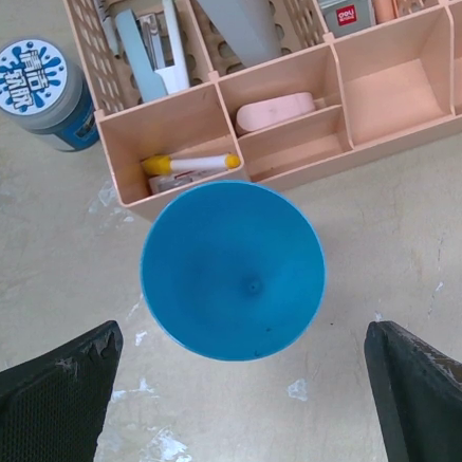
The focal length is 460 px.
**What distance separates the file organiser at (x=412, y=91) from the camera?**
35.5 centimetres

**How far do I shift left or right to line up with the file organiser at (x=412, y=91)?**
right 11.5 centimetres

